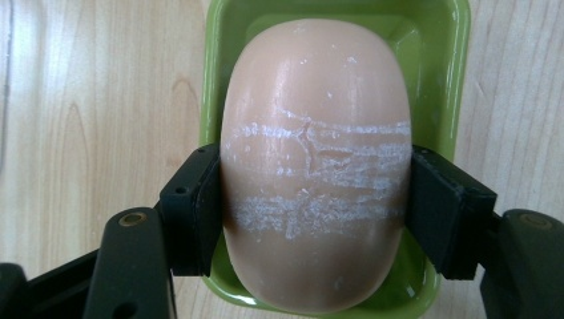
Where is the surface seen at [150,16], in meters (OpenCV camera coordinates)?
(-0.066, -0.073, 0.147)

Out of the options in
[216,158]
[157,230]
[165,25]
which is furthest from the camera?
[165,25]

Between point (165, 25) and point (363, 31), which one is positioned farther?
point (165, 25)

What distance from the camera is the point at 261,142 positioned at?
0.076 metres

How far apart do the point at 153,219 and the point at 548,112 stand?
15.8 cm

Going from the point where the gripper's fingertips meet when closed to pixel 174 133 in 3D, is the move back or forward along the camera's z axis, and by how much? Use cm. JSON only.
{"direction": "forward", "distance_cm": 3.5}

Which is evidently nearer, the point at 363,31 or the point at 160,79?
the point at 363,31

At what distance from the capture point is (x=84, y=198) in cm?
15.8

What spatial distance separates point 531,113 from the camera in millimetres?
123

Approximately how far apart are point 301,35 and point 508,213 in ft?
0.224

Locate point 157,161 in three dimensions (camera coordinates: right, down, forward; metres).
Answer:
(-0.064, 0.001, 0.150)

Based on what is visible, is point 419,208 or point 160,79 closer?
point 419,208

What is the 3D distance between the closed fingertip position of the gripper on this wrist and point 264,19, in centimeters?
6.5

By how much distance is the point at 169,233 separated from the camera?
0.071 m

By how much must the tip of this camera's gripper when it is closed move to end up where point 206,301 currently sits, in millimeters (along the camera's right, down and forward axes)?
(-50, 69, 40)

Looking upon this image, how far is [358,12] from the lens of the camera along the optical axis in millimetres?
108

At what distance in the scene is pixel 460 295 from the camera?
132 mm

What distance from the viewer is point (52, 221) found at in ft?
0.531

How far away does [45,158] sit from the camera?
0.160 metres

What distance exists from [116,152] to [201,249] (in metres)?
0.109

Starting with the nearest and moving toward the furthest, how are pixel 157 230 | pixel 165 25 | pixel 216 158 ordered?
pixel 157 230, pixel 216 158, pixel 165 25

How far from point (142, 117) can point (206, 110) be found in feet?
0.203

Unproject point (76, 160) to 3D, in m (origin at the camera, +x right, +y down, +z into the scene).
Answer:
(-0.112, 0.001, 0.157)

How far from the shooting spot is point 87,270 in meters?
0.065

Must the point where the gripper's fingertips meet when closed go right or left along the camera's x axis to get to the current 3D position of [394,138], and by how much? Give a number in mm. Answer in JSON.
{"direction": "right", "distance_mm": 20}

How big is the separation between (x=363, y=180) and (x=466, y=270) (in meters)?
0.034
